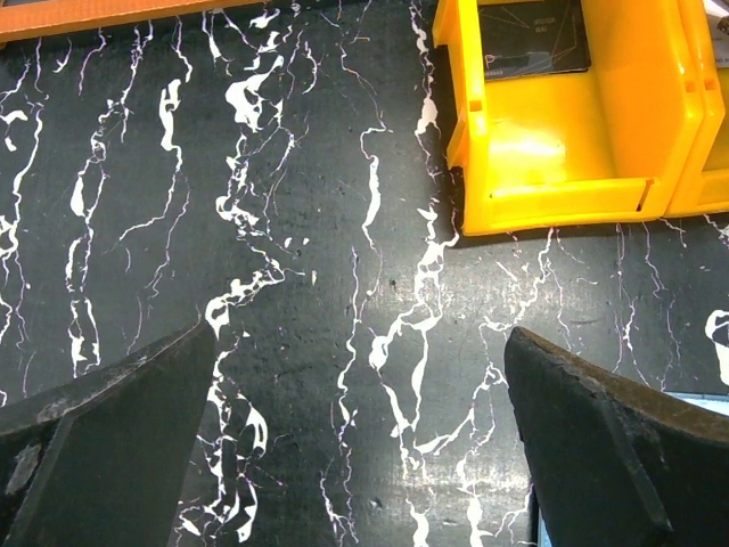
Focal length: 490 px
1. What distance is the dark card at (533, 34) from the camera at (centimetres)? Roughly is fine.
about 34 cm
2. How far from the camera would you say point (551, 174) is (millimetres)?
about 326 mm
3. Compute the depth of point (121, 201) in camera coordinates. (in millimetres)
about 329 mm
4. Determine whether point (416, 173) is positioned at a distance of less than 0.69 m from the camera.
yes
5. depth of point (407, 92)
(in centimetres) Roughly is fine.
about 34 cm
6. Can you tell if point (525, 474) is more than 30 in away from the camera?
no
